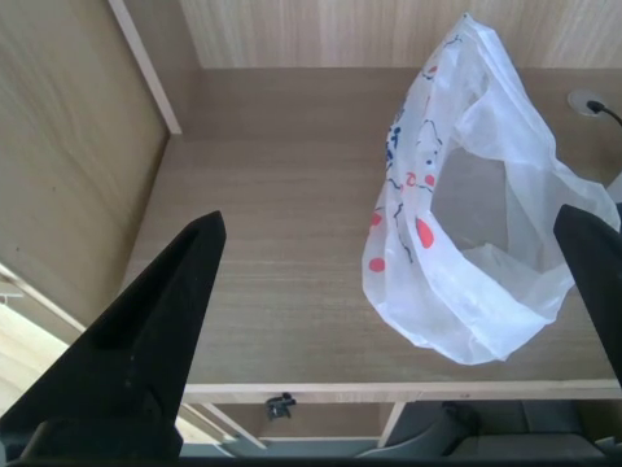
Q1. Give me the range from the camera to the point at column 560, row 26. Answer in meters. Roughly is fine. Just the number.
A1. 0.58

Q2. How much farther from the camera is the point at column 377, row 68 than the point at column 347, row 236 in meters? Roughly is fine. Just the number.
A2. 0.17

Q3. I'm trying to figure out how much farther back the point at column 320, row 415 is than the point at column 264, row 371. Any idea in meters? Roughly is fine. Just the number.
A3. 0.54

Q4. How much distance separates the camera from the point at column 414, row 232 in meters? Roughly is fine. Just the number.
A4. 0.37

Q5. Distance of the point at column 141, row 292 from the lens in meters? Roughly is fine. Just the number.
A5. 0.09

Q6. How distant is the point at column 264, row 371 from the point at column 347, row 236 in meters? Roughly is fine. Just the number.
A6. 0.17

